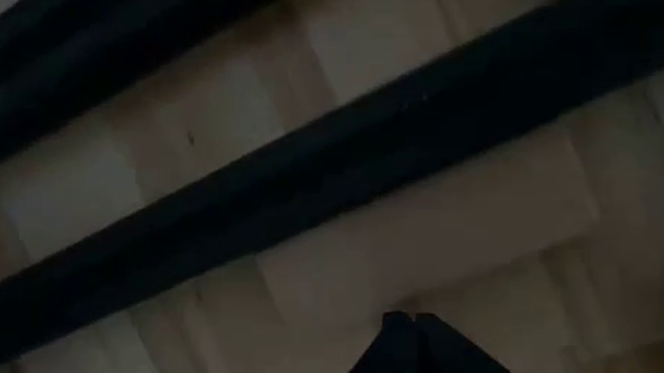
To centre the pale wooden block at pixel [508, 204] in a zoomed-in view, which direction should the view window pan, right or left?
right
Turn the picture upside down. Is the tan wooden block at pixel [66, 187] now to the left or right of the pale wooden block at pixel [508, 204]?
right
